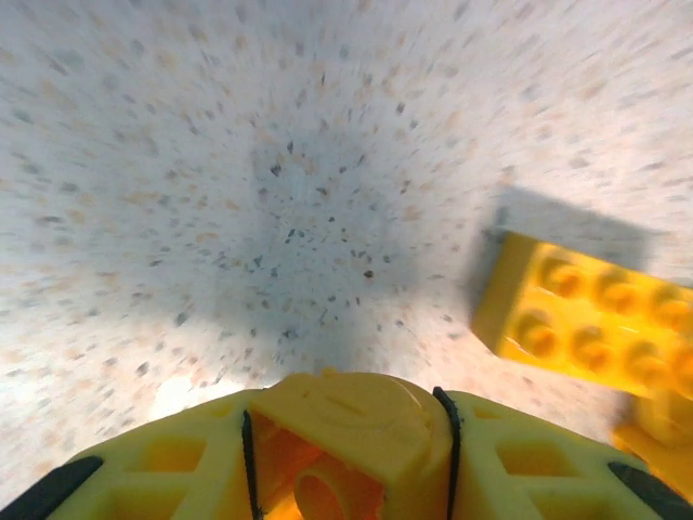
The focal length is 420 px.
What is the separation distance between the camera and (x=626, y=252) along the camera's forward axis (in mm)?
126

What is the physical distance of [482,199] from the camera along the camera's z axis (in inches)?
4.66

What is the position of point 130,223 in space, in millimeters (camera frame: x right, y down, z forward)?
(-57, -9, 111)

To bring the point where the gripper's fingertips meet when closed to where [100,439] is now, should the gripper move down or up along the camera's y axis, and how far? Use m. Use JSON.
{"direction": "down", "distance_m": 0.019}

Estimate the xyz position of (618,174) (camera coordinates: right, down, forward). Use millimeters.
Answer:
(79, -24, 121)

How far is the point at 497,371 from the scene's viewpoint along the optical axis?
0.130 metres

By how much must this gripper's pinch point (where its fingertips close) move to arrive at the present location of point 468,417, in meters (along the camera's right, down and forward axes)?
(0.021, -0.006, -0.017)

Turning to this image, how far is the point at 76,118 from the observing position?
105 millimetres

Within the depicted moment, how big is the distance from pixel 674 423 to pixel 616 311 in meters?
0.049

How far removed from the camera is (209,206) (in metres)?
0.112

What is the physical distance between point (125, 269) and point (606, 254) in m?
0.138

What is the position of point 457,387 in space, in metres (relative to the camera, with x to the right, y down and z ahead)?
(0.034, 0.039, 0.129)

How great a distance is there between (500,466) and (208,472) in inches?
1.66

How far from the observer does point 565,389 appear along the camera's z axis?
0.133 meters

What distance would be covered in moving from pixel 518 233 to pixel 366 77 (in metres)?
0.058

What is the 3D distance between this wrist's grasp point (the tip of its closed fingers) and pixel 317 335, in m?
0.033

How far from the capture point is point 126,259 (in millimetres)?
113

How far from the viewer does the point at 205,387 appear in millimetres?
122

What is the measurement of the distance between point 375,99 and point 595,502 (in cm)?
9.6

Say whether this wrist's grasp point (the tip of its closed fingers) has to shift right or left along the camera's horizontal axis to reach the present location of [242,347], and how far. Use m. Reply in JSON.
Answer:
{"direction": "left", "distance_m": 0.031}

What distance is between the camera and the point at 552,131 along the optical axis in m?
0.116

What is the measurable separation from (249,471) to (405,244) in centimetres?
7.0
